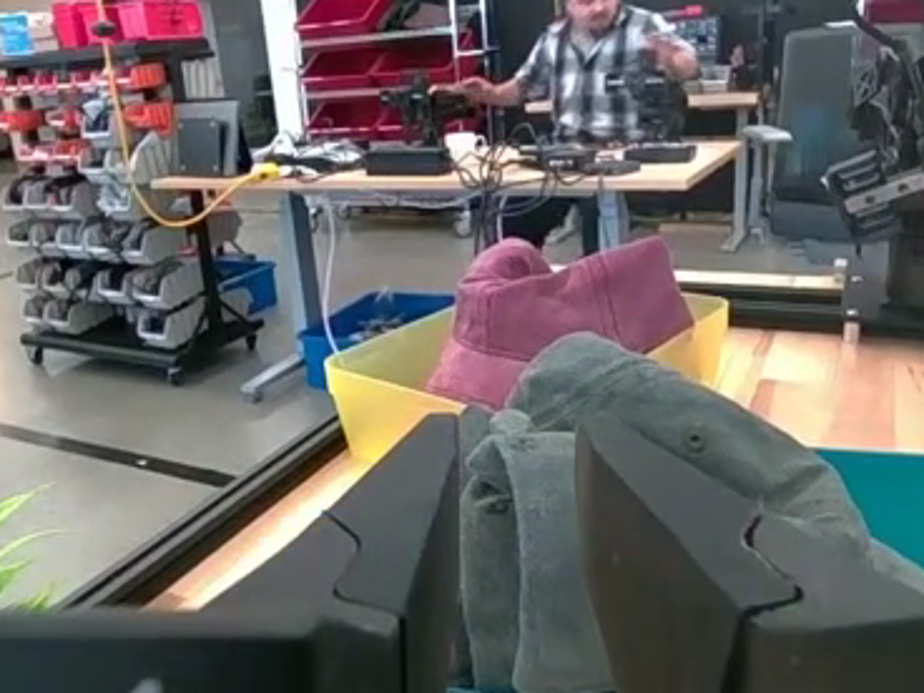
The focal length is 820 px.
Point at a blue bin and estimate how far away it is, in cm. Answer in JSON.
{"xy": [380, 307], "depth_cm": 338.7}
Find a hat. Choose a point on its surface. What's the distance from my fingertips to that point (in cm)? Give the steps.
Where the fingertips would meet: pixel (521, 456), depth ≈ 11.0 cm
Hat: pixel (526, 305), depth ≈ 51.1 cm
Forward = object depth − fingertip depth = 51.1 − 11.0 = 40.1 cm
Right of the fingertips ≈ 4.0 cm
Down from the fingertips ≈ -2.5 cm
Distance = √(forward² + right² + down²) = √(40.1² + 4.0² + (-2.5)²) = 40.4 cm
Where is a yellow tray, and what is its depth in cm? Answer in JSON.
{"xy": [397, 352], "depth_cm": 58.2}
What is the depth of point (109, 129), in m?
2.96
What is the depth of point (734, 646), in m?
0.06
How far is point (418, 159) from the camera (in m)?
2.51
